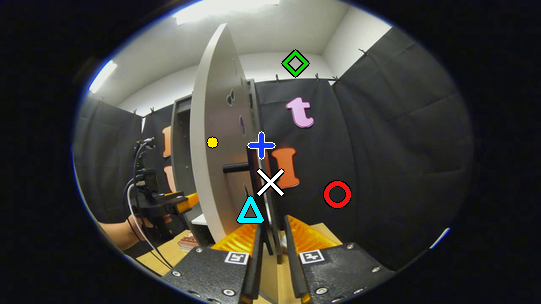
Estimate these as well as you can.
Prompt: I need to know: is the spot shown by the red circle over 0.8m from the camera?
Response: Nope.

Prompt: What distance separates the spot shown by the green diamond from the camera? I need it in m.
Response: 1.248m.

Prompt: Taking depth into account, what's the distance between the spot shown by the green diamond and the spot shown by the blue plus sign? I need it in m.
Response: 1.529m.

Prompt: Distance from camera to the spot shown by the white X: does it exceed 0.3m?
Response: Yep.

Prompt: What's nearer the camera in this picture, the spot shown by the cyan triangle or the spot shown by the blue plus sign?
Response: The spot shown by the cyan triangle.

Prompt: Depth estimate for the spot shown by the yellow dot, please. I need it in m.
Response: 0.095m.

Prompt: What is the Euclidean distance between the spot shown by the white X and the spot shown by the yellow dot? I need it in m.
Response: 0.311m.

